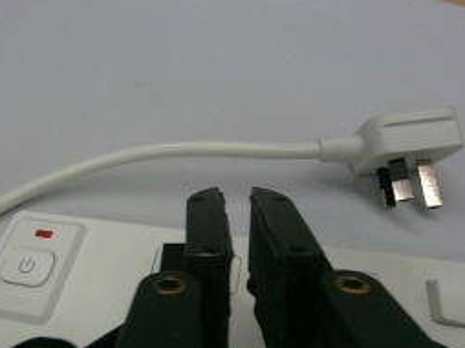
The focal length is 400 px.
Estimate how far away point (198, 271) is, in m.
0.07
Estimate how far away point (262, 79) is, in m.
0.23
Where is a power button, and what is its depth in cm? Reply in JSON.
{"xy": [26, 268], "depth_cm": 13.9}
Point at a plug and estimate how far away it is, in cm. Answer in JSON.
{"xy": [409, 141], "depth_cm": 15.3}
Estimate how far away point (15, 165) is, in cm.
20.8
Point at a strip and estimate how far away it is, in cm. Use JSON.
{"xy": [107, 251], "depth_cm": 14.3}
